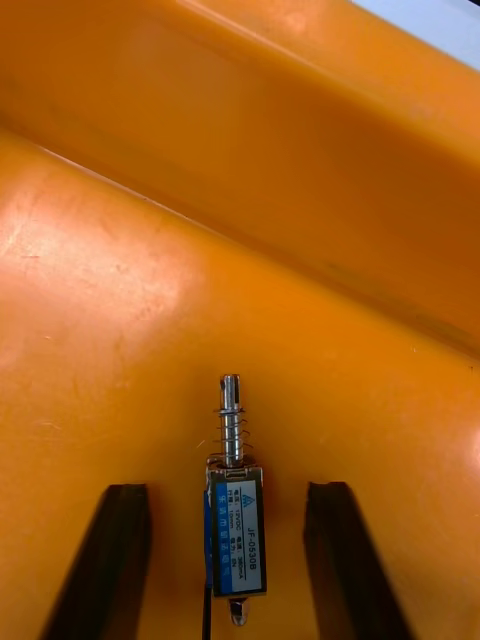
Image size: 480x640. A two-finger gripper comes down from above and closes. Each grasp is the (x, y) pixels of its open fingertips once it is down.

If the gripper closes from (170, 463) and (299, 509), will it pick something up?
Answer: Yes

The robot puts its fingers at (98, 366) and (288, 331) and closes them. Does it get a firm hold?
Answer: No

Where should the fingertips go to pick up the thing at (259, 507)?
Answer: [[162, 478], [295, 473]]

